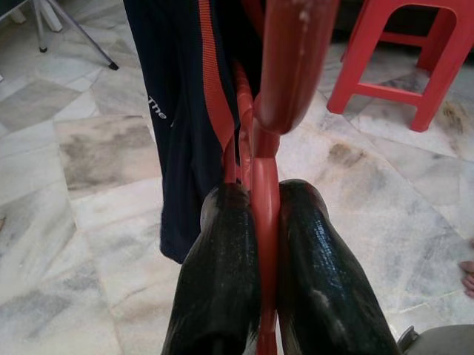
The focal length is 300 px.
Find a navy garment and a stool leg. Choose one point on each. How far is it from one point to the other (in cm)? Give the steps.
Navy garment: at (165, 26), depth ≈ 16.4 cm
Stool leg: at (371, 26), depth ≈ 87.6 cm
Offset in the image plane ≈ 55.4 cm
Depth offset = 87.6 − 16.4 = 71.2 cm
Straight-line distance = √(offset in the image plane² + depth offset²) = √(55.4² + 71.2²) = 90.2 cm
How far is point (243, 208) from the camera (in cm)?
7.1
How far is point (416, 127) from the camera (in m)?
1.068
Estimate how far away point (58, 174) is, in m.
1.010
